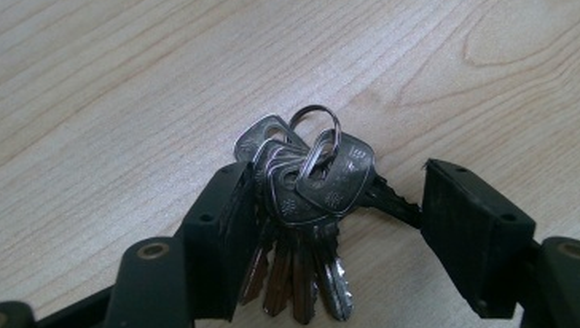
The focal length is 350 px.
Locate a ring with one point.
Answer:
(338, 128)

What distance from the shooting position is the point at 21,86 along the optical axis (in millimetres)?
116

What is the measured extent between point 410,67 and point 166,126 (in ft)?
0.272

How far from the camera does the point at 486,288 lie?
6.8 centimetres

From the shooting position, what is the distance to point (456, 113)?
0.370ft

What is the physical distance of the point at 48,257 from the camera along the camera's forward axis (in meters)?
0.110

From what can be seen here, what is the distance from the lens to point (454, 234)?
77 mm

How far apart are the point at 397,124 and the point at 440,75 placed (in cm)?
2.3

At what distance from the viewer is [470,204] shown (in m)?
0.071

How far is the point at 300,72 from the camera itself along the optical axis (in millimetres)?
115

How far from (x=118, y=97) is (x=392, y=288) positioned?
0.107 m

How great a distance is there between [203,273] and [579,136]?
0.125 m

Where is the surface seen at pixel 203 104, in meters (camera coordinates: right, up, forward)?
(-0.028, 0.020, 0.114)

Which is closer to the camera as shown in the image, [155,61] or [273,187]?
[273,187]

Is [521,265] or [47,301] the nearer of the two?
[521,265]

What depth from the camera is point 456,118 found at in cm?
11.3

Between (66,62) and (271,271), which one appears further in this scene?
(66,62)

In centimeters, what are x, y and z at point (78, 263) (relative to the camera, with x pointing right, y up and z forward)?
(-6.6, -3.1, 11.0)
